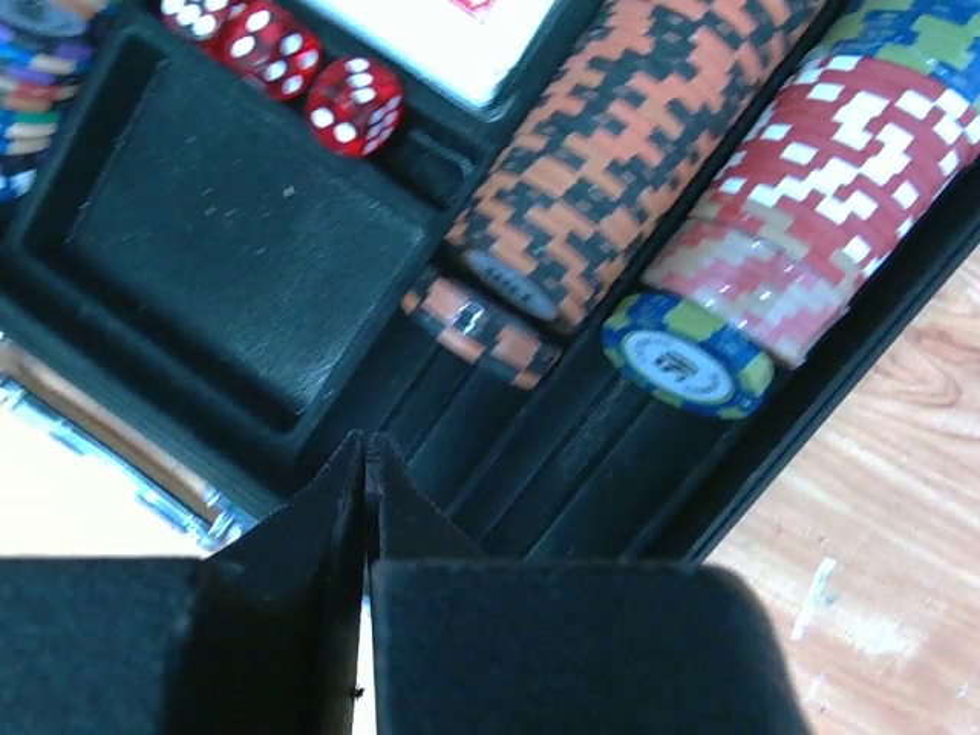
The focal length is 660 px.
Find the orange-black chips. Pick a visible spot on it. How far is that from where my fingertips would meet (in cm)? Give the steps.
Where the fingertips would meet: pixel (371, 450), depth ≈ 14.9 cm
Orange-black chips: pixel (630, 138), depth ≈ 13.6 cm
Forward = object depth - fingertip depth = 13.6 - 14.9 = -1.3 cm
Right of the fingertips ≈ 5.4 cm
Down from the fingertips ≈ -6.6 cm
Straight-line distance = √(forward² + right² + down²) = √((-1.3)² + 5.4² + (-6.6)²) = 8.6 cm
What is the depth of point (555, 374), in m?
0.173
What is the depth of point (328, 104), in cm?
16.3
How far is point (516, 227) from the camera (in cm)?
14.4
